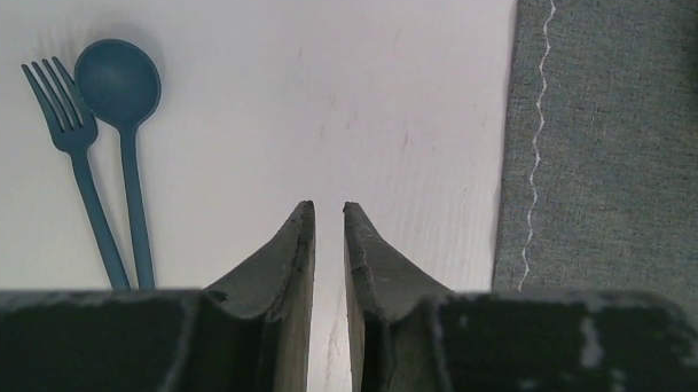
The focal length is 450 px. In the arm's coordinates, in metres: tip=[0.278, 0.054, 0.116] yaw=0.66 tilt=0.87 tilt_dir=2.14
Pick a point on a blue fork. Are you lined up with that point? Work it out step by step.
Blue fork: pixel (70, 119)
Where the gripper would land if lowered vertically: (309, 188)
Offset right in the image ≈ -0.126 m
Offset up in the image ≈ 0.038 m
Image right, in the arm's axes = (cos(yaw), sin(yaw)) = (cos(0.66), sin(0.66)) = (0.790, 0.613)
Image up, in the arm's axes = (-sin(yaw), cos(yaw)) = (-0.613, 0.790)
Move = offset right * image right + offset up * image up = -0.126 * (0.790, 0.613) + 0.038 * (-0.613, 0.790) = (-0.123, -0.047) m
Goal = tip + move = (0.278, 0.054) + (-0.123, -0.047) = (0.155, 0.007) m
Distance to move = sqrt((-0.123)^2 + (-0.047)^2) = 0.132 m
Lined up (within 0.02 m)? 0.132 >= 0.02, so no
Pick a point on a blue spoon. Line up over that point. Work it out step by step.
Blue spoon: pixel (116, 76)
Where the gripper would land if lowered vertically: (309, 188)
Offset right in the image ≈ -0.099 m
Offset up in the image ≈ 0.059 m
Image right, in the arm's axes = (cos(yaw), sin(yaw)) = (cos(0.66), sin(0.66)) = (0.790, 0.613)
Image up, in the arm's axes = (-sin(yaw), cos(yaw)) = (-0.613, 0.790)
Move = offset right * image right + offset up * image up = -0.099 * (0.790, 0.613) + 0.059 * (-0.613, 0.790) = (-0.114, -0.014) m
Goal = tip + move = (0.278, 0.054) + (-0.114, -0.014) = (0.164, 0.040) m
Distance to move = sqrt((-0.114)^2 + (-0.014)^2) = 0.115 m
Already lined up (within 0.02 m)? 0.115 >= 0.02, so no
